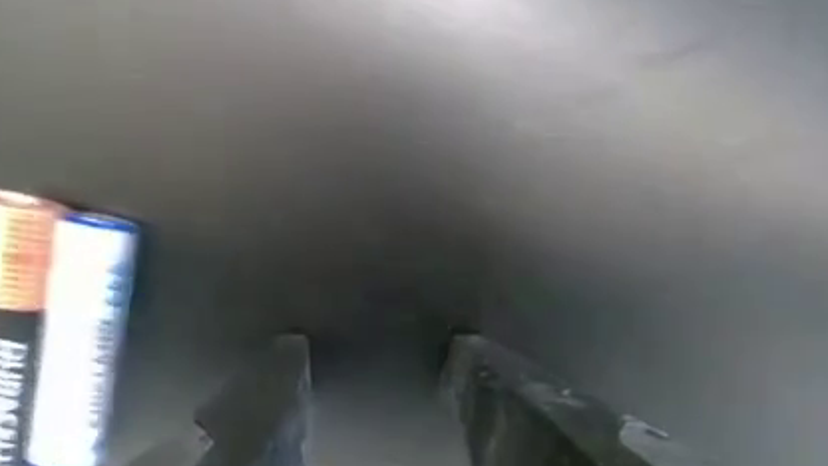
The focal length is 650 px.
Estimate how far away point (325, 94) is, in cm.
8.8
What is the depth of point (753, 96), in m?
0.09
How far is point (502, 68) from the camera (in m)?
0.09
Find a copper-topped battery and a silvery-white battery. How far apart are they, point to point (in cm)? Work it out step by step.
Copper-topped battery: pixel (8, 220), depth ≈ 8.7 cm
Silvery-white battery: pixel (96, 239), depth ≈ 8.4 cm
Gap across the image ≈ 1.3 cm
Depth gap = 8.7 - 8.4 = 0.3 cm
Distance = sqrt(gap across the image^2 + depth gap^2) = sqrt(1.3^2 + 0.3^2) = 1.3 cm
